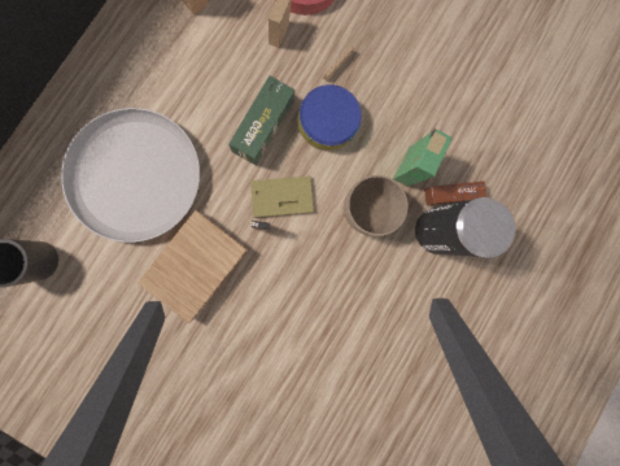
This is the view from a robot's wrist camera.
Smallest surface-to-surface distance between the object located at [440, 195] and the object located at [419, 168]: 2.3 centimeters
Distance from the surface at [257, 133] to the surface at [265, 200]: 9.1 centimeters
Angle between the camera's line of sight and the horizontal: 83°
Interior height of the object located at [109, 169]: 1.7 centimeters
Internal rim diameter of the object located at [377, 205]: 7.2 centimeters
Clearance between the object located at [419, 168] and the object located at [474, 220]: 4.2 centimeters
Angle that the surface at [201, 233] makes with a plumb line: 90°
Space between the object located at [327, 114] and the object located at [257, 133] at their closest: 1.4 centimeters
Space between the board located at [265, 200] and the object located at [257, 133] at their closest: 2.2 centimeters
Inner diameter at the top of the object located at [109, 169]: 17.7 centimeters
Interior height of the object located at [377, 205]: 5.3 centimeters
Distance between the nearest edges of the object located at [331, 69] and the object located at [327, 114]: 1.8 centimeters
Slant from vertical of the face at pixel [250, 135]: 90°
